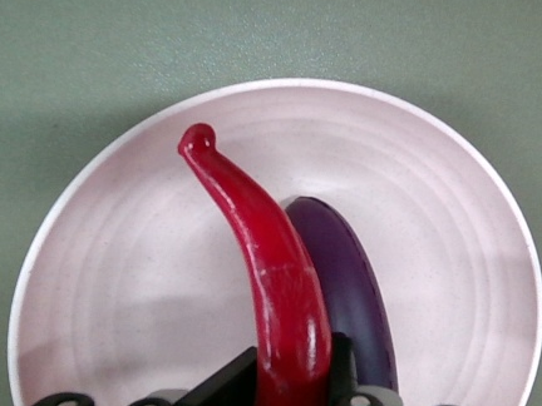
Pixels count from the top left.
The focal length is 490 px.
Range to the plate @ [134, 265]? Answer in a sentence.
The depth is 0.19 m.

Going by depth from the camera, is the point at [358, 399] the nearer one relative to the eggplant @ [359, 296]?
yes

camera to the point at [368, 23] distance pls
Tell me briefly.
0.19 m.

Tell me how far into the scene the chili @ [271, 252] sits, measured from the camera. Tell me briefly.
Depth: 0.14 m.

